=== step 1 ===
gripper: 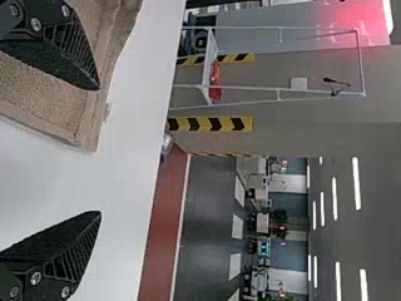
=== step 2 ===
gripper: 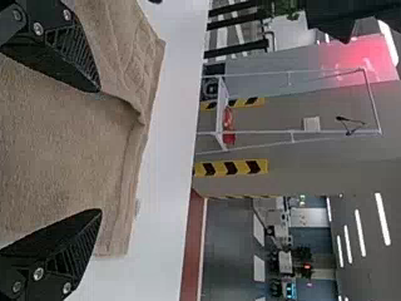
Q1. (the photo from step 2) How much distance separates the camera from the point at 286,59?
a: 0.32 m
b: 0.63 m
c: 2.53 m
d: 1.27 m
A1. c

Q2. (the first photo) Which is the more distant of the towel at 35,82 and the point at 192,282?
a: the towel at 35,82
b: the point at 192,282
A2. b

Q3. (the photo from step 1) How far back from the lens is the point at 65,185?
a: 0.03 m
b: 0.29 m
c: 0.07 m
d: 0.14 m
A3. b

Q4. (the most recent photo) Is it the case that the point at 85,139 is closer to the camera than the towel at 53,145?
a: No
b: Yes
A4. a

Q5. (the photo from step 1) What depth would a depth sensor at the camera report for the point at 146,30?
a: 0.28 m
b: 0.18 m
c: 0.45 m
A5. c

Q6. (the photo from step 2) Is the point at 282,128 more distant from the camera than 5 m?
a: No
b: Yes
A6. a

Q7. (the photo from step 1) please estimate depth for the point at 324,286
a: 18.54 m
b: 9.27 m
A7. b

